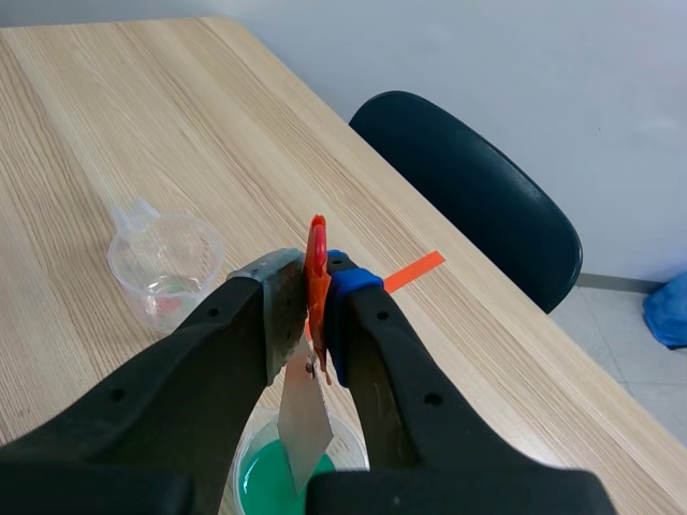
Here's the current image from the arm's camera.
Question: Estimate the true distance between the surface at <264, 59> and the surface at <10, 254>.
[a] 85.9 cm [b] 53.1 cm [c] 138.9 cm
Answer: [b]

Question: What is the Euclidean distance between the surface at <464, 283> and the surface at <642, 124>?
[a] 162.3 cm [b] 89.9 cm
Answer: [b]

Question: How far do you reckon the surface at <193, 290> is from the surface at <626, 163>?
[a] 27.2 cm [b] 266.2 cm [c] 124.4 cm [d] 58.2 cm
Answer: [c]

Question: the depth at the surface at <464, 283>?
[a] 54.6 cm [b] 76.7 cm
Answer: [a]

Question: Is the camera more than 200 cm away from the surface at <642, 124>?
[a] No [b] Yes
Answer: [a]

